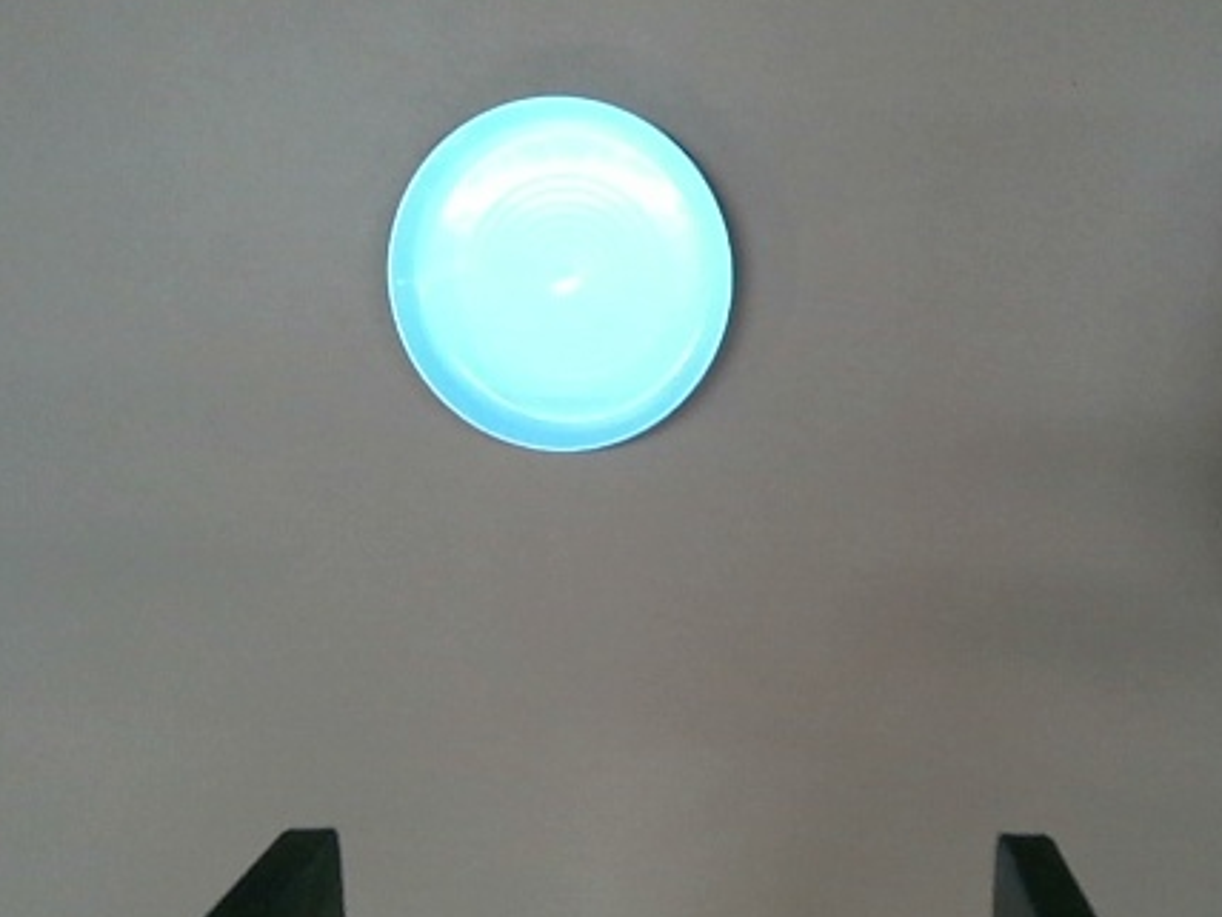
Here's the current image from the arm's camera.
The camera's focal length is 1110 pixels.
**Question:** Planning a pinch grasp on the light blue plate: how wide is it?
(1) 52.4 centimeters
(2) 18.3 centimeters
(3) 26.0 centimeters
(4) 36.9 centimeters
**Answer:** (2) 18.3 centimeters

**Question:** How far back from the lens is the light blue plate?
(1) 83.8 centimeters
(2) 59.7 centimeters
(3) 42.5 centimeters
(4) 30.3 centimeters
**Answer:** (2) 59.7 centimeters

